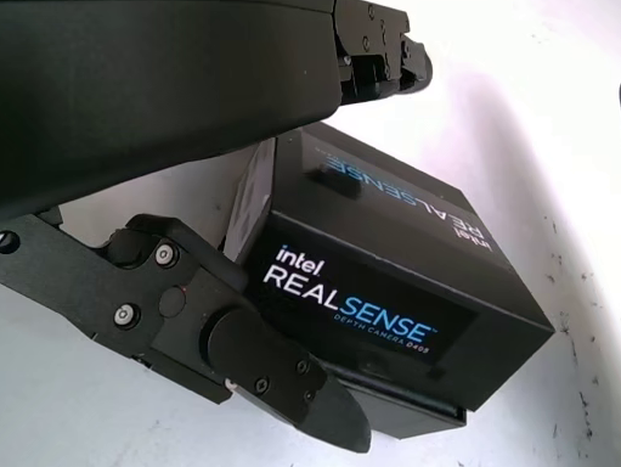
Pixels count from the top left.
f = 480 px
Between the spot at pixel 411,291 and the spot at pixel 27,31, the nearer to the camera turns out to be the spot at pixel 27,31.
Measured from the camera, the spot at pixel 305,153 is 6.3 inches away.
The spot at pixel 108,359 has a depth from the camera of 5.9 inches.
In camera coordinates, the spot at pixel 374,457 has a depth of 7.0 inches.
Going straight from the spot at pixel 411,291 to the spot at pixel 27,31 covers 4.3 inches.
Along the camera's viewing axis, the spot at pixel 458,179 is 11.0 inches out.
